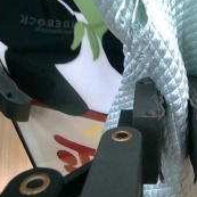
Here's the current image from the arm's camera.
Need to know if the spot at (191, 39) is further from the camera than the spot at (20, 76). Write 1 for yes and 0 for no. 0
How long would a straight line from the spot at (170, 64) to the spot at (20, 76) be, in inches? 4.1 inches.
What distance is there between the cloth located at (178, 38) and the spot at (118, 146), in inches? 1.7 inches.
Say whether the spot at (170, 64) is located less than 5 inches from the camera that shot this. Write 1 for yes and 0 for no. 1
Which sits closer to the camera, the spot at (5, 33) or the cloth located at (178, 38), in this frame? The cloth located at (178, 38).
